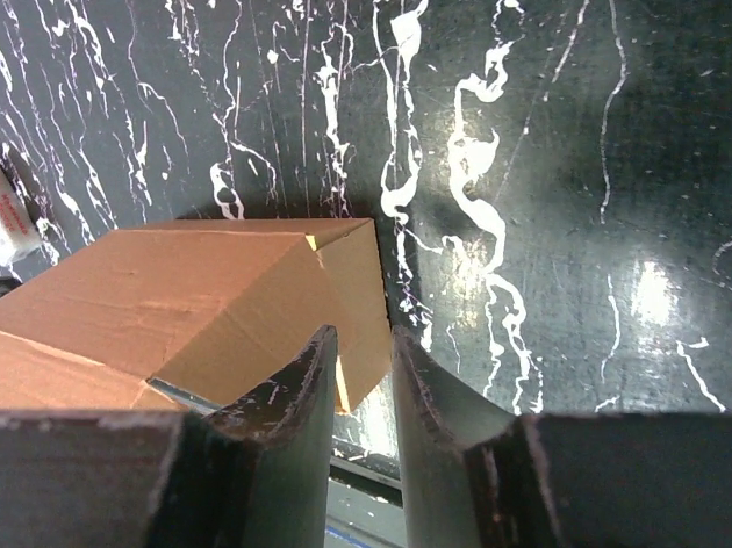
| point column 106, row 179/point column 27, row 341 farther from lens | point column 106, row 179 |
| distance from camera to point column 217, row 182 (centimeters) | 30.0 |
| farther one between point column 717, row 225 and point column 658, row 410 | point column 658, row 410 |
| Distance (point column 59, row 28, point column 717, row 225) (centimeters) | 42.0 |
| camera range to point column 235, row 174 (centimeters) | 28.9 |
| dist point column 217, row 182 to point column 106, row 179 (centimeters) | 13.6 |
